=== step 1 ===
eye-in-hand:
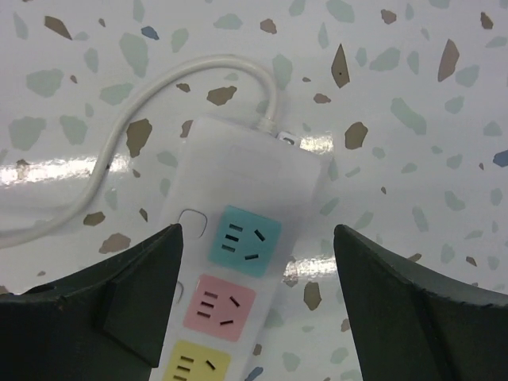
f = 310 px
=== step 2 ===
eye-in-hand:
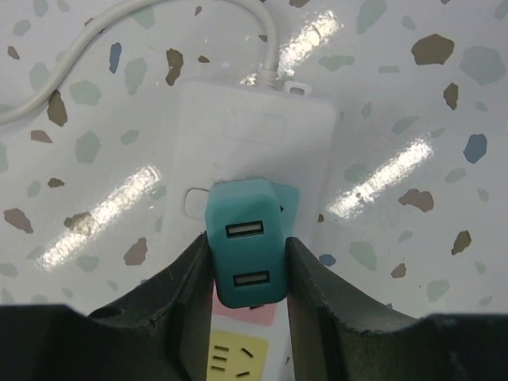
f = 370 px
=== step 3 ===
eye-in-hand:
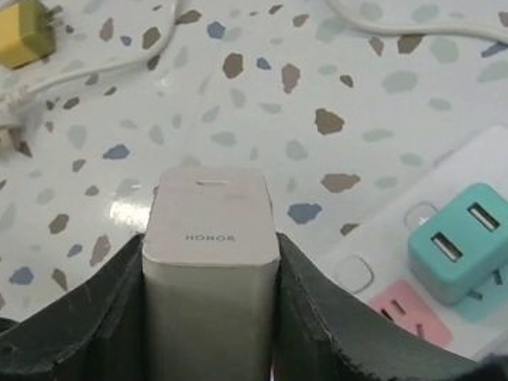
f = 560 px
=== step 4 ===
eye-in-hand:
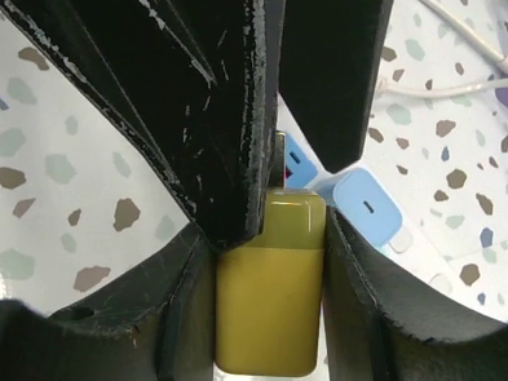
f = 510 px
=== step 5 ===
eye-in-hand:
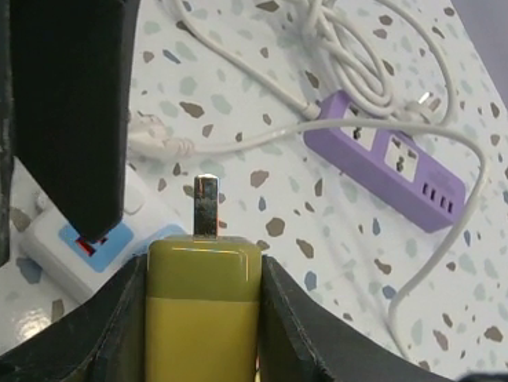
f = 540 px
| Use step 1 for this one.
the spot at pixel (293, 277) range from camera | 21.3 centimeters. |
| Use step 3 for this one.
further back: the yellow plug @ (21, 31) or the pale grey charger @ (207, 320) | The yellow plug. |
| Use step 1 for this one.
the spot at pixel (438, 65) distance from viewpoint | 20.7 centimeters. |
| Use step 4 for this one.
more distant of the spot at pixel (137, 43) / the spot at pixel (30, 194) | The spot at pixel (30, 194). |
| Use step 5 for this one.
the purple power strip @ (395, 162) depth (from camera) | 47.3 centimeters. |
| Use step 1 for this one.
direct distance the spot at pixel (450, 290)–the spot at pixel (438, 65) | 18.9 centimeters. |
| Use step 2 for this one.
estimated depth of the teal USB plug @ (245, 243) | 13.1 centimeters. |
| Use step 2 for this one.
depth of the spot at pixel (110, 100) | 21.1 centimeters. |
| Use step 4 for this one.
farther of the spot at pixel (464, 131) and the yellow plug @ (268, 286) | The spot at pixel (464, 131). |
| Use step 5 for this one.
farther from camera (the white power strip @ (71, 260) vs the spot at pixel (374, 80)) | The spot at pixel (374, 80). |
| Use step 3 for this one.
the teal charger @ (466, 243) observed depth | 21.5 centimeters. |
